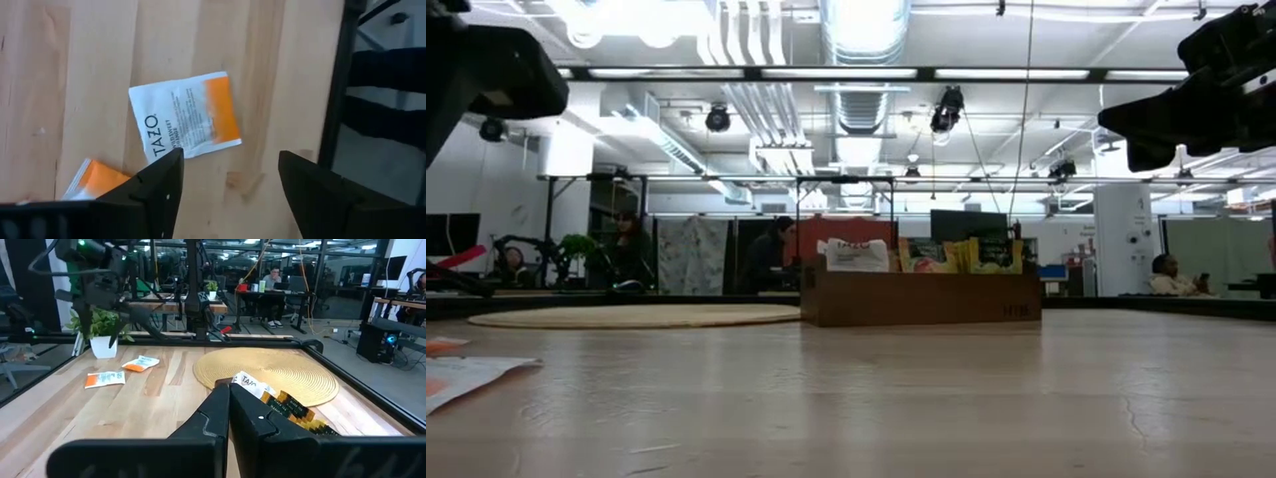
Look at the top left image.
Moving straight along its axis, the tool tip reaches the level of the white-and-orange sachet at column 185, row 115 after 8.1 cm.
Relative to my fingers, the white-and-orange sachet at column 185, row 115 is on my left.
